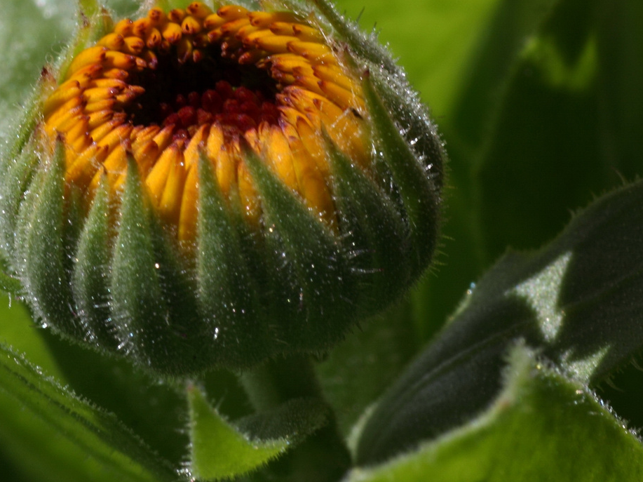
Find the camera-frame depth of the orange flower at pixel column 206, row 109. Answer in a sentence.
From the viewpoint of this photo, the orange flower at pixel column 206, row 109 is 8cm away.
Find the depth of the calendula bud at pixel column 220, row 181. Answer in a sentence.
From the viewpoint of this photo, the calendula bud at pixel column 220, row 181 is 7cm away.
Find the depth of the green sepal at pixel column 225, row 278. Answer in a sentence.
From the viewpoint of this photo, the green sepal at pixel column 225, row 278 is 7cm away.
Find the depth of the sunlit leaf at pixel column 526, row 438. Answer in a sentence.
From the viewpoint of this photo, the sunlit leaf at pixel column 526, row 438 is 7cm away.
